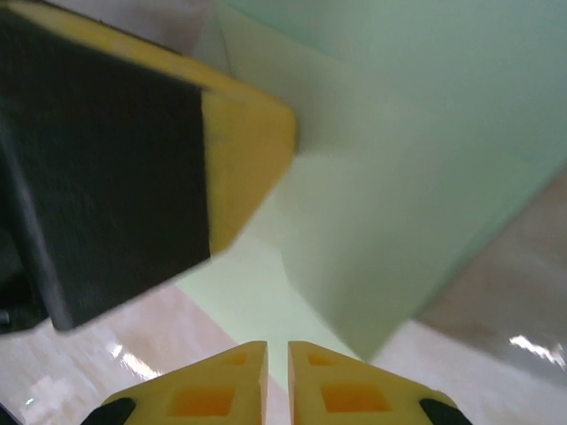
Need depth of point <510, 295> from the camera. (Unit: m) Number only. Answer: 0.089
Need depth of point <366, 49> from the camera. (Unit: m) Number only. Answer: 0.090
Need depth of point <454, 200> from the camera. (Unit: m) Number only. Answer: 0.089
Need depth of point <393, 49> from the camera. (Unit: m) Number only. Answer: 0.087
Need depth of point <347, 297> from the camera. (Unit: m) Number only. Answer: 0.111
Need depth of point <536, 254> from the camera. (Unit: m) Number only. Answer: 0.084
